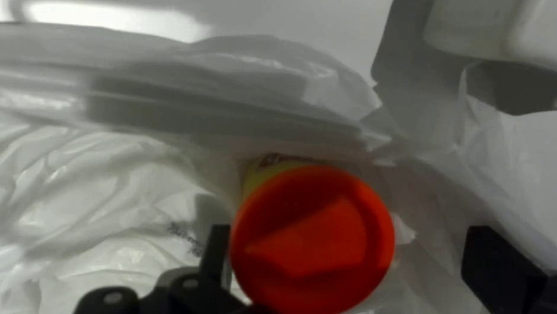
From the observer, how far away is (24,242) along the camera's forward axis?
0.562 ft

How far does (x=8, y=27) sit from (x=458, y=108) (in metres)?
0.17

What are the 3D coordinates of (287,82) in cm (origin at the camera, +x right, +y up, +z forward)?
(0.3, 2.7, 15.9)

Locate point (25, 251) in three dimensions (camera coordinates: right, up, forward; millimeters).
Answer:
(-102, -38, 172)

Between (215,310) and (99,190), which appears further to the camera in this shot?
(99,190)

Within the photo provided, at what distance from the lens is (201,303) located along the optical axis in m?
0.10

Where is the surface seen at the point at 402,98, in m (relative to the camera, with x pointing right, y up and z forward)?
(0.049, 0.023, 0.176)

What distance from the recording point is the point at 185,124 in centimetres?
16.2

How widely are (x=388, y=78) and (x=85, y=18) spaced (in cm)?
11.3

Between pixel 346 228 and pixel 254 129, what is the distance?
52mm

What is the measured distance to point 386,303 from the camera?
0.661 feet

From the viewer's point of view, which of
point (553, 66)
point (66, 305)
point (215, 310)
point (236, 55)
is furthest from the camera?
point (66, 305)

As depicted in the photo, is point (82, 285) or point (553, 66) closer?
point (553, 66)

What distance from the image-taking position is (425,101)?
0.583 ft

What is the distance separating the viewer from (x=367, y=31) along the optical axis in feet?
0.55

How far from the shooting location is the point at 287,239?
0.431 ft

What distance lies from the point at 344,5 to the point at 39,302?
171mm

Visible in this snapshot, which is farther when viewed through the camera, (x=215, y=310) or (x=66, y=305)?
(x=66, y=305)

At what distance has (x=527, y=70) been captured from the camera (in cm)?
18.0

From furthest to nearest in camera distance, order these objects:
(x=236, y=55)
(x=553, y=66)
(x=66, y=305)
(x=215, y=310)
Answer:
(x=66, y=305) → (x=236, y=55) → (x=553, y=66) → (x=215, y=310)

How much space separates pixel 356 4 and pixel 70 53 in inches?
4.05

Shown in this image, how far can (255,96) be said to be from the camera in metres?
0.16

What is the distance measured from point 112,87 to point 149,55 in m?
0.02
